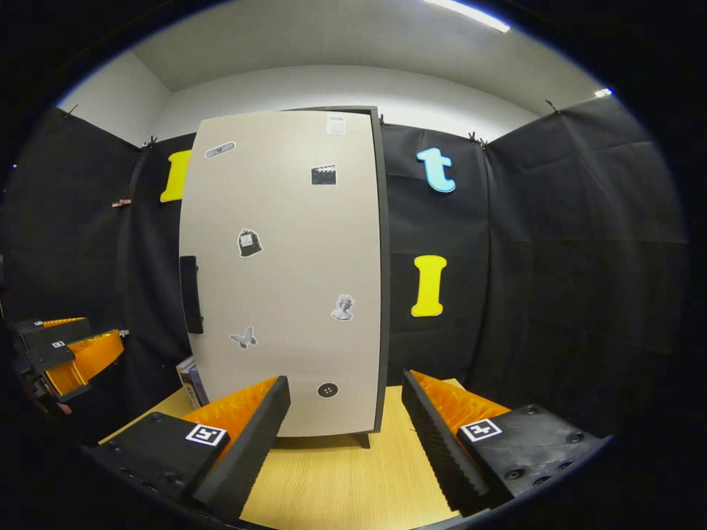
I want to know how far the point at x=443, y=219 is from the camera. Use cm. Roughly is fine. 117 centimetres
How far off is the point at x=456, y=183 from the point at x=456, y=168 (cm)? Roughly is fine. 12 centimetres
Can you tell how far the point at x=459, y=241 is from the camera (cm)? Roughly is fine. 118 centimetres
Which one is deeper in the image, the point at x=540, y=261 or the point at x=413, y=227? The point at x=413, y=227
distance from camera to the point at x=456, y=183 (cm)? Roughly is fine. 118 centimetres
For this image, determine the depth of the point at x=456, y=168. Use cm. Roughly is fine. 119 centimetres
